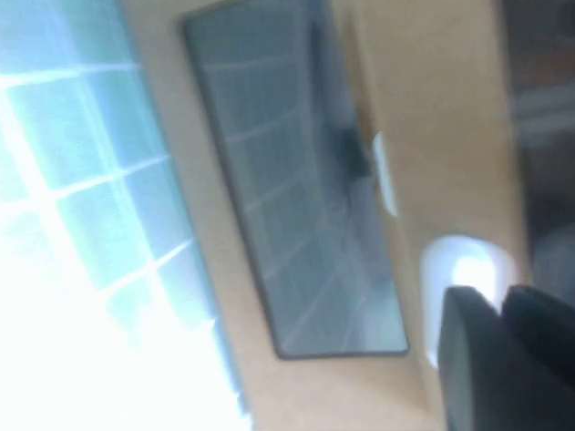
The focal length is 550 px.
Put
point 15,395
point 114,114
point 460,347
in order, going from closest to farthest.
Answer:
1. point 460,347
2. point 15,395
3. point 114,114

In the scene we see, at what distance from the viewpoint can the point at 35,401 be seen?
0.715 ft

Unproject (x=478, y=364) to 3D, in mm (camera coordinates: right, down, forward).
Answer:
(27, 21, 78)

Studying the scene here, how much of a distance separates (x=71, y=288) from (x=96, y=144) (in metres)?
0.070

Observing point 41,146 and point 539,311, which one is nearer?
point 539,311

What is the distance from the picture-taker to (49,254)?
9.20 inches

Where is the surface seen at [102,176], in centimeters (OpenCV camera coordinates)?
(-8.8, -1.9, 26.3)

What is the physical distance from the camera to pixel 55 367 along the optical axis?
0.747 ft

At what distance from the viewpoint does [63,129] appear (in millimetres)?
249

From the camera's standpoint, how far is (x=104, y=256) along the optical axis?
0.257 metres

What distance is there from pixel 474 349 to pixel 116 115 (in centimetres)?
23.4

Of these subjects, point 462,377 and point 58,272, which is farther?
point 58,272

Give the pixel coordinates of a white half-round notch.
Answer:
(466, 261)

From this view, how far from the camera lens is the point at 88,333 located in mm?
244

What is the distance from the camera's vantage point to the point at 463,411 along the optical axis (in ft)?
0.202

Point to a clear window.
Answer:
[297, 197]

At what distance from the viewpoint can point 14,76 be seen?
233mm

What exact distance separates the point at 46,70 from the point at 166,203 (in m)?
0.086

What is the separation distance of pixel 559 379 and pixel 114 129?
0.796ft
